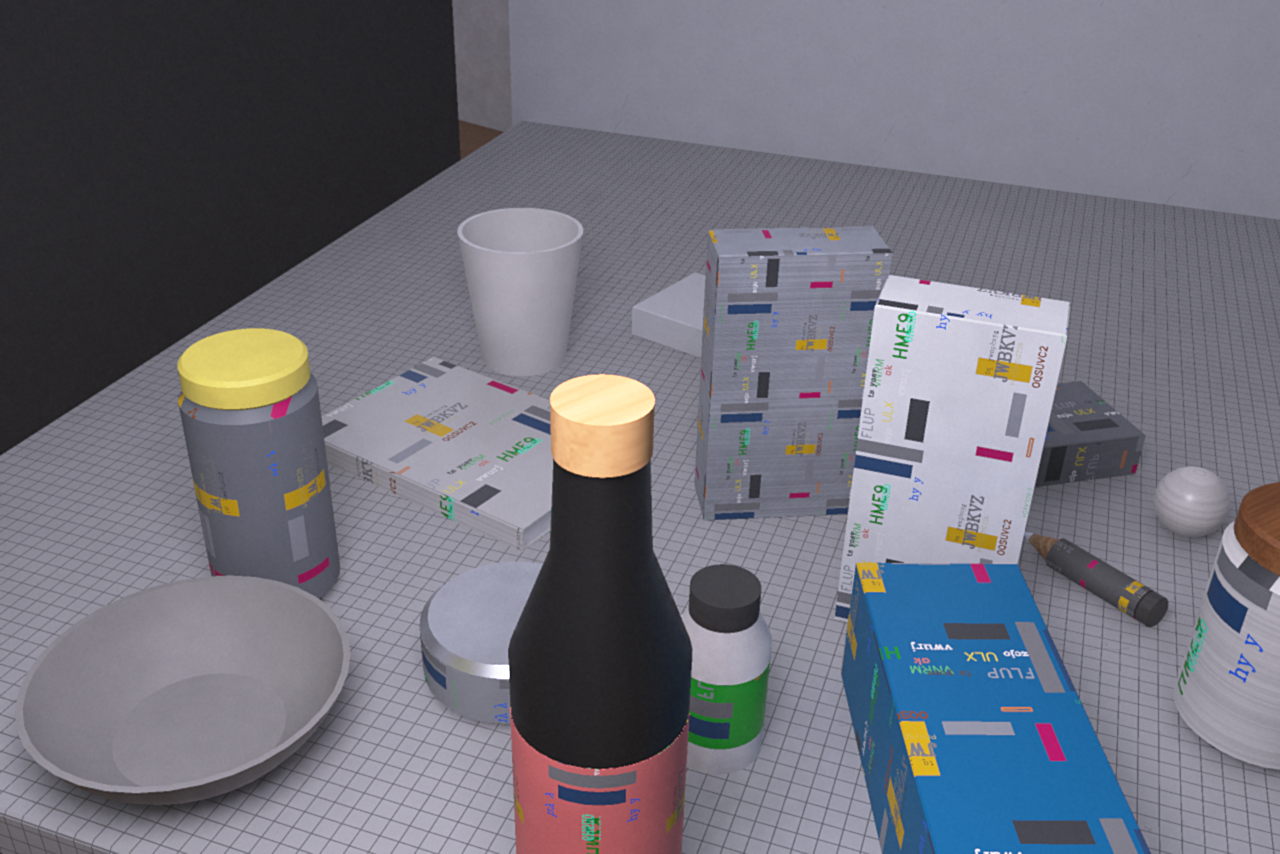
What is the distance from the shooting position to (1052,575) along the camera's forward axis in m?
0.670

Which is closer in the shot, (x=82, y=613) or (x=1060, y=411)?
(x=82, y=613)

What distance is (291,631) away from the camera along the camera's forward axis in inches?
22.92

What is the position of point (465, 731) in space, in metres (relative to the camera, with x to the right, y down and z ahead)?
(-0.079, 0.138, 0.559)

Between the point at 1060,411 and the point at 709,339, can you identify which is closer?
the point at 709,339

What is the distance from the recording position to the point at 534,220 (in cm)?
86.8

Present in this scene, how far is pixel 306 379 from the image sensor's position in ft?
1.913

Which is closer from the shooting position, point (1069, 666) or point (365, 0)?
point (1069, 666)

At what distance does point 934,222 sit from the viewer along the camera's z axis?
1.129m

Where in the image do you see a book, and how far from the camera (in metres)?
(453,448), 0.742 metres

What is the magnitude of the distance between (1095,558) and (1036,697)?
7.50 inches

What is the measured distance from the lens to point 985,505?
0.573m

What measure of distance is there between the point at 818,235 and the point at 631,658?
340mm

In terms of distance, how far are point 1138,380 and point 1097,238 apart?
27.7cm

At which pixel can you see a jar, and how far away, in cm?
(259, 458), 57.4 cm

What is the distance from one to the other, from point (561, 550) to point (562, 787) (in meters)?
0.082

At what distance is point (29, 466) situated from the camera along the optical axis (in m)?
0.741

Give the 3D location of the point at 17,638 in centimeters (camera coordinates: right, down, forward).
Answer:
(-30.6, 10.4, 60.7)

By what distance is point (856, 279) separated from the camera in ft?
2.098
